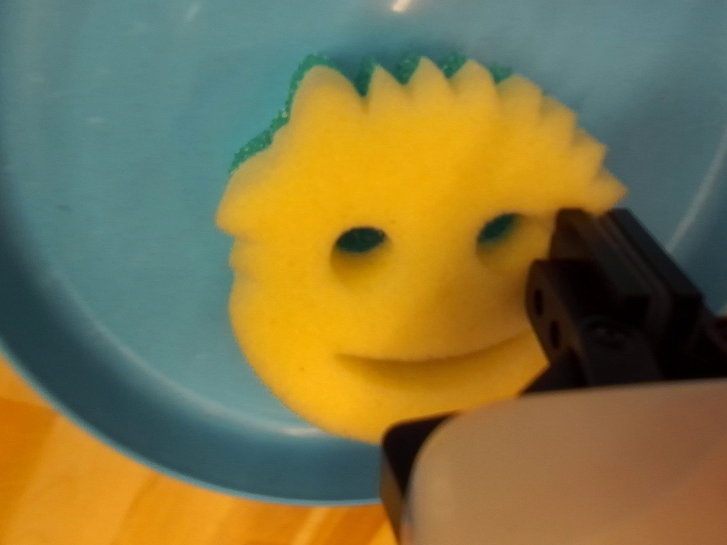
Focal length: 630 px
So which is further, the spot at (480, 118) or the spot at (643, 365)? Ranking the spot at (480, 118) and the spot at (643, 365) by depth, the farther comes out as the spot at (480, 118).
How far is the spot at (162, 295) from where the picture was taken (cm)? Looking through the camera, the spot at (162, 295) is about 18.4 cm away.
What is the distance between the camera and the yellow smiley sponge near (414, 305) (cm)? From the viewpoint of this photo, the yellow smiley sponge near (414, 305) is 15.8 cm away.
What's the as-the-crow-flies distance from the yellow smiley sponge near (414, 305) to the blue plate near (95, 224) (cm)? The blue plate near (95, 224) lies at a distance from the yellow smiley sponge near (414, 305) of about 8.8 cm.
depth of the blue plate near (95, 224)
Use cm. Looking through the camera, the blue plate near (95, 224) is about 16.7 cm away.
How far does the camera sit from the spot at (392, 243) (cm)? Along the camera's viewing axis, the spot at (392, 243) is 15.1 cm out.
